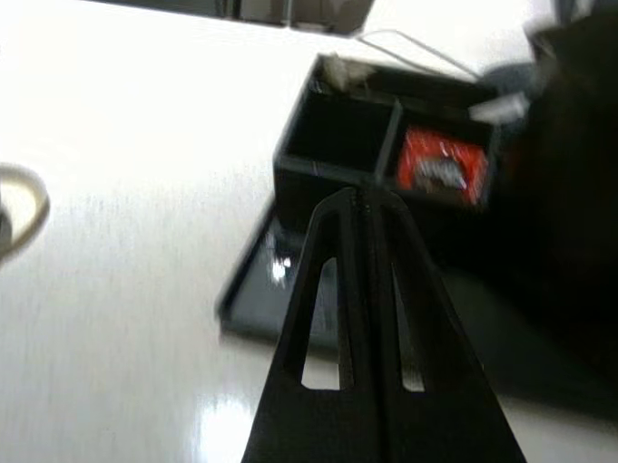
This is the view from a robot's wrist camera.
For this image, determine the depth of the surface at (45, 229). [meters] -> 0.486 meters
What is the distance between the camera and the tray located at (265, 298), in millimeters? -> 430 millimeters
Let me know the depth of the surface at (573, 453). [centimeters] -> 35.3 centimeters
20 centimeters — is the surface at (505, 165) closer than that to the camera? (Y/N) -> N
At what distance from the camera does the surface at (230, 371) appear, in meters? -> 0.396 meters
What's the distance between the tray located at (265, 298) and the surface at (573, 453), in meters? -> 0.224 meters
